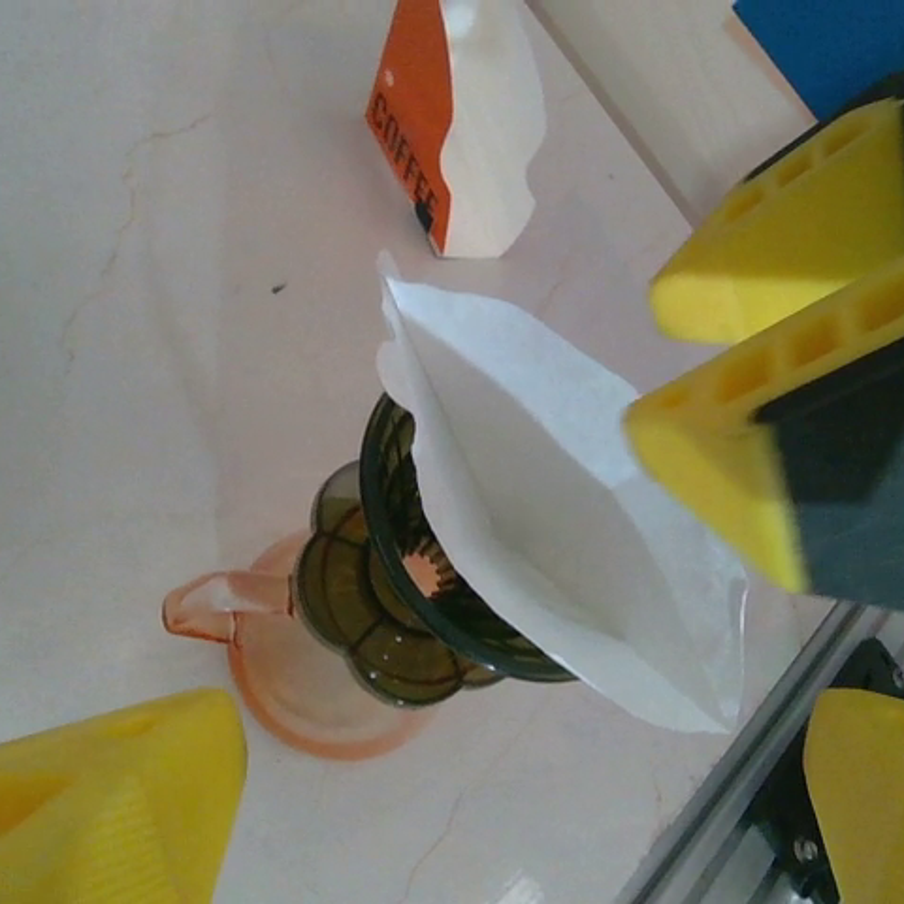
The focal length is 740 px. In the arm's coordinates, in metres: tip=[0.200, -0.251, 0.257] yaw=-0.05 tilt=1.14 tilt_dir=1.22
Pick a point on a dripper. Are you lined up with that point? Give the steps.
Dripper: at (392, 641)
Spot straight below the gripper: (170, 877)
Gap right in the image ≈ 0.040 m
Gap up in the image ≈ 0.066 m
Image right, in the arm's axes = (cos(yaw), sin(yaw)) = (cos(-0.05), sin(-0.05)) = (0.999, -0.050)
Image up, in the arm's axes = (-sin(yaw), cos(yaw)) = (0.050, 0.999)
Move = gap right × image right + gap up × image up = 0.040 × (0.999, -0.050) + 0.066 × (0.050, 0.999) = (0.043, 0.064) m
New position = tip + move = (0.200, -0.251) + (0.043, 0.064) = (0.243, -0.187) m
Distance to move = √(0.043² + 0.064²) = 0.077 m
Lined up (within 0.02 m)? 0.077 ≥ 0.02, so no
